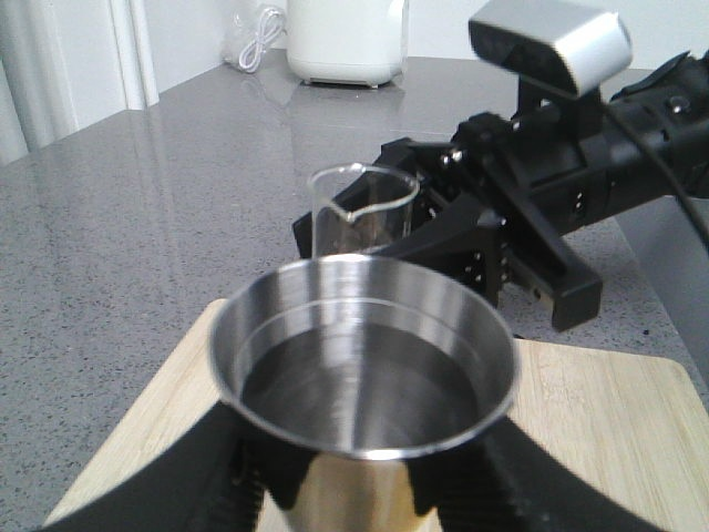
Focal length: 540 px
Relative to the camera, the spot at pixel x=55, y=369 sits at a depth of 31.2 cm.
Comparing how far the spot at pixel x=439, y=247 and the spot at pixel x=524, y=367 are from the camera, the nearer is the spot at pixel x=439, y=247.
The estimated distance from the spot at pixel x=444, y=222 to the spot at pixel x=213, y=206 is 33.1 cm.
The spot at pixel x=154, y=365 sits 31.7 cm from the camera.
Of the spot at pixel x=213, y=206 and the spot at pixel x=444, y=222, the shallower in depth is the spot at pixel x=444, y=222.
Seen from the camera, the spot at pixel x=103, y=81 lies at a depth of 73.6 cm.
